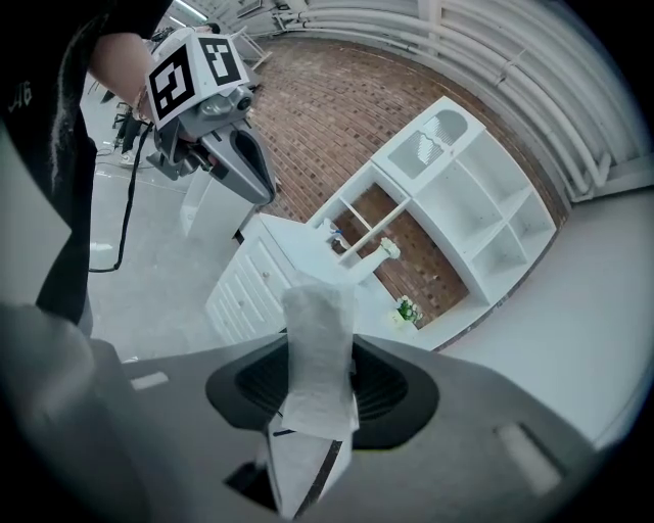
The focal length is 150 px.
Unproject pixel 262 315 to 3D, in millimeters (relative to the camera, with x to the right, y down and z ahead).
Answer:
(-265, 237, 606)

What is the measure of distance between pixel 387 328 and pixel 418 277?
462 mm

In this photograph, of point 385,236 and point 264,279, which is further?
point 385,236

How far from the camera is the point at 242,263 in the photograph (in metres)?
0.626

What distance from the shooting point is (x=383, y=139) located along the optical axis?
0.931 metres

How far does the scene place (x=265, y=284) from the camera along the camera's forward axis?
58.3 cm

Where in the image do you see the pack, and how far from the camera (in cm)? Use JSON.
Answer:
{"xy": [316, 346], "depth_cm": 9.4}

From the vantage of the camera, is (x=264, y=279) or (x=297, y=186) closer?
(x=264, y=279)

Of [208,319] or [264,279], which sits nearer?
[264,279]

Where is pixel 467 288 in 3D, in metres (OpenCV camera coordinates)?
(0.991, 0.204, 0.836)

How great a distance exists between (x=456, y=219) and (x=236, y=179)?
44.12 inches

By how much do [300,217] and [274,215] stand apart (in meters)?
0.282

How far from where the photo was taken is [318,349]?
94 millimetres

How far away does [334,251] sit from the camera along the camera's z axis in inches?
35.41

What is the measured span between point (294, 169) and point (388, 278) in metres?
1.183

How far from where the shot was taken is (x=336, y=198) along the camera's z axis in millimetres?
808

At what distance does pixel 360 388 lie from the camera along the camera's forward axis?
88mm

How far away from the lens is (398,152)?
25.68 inches
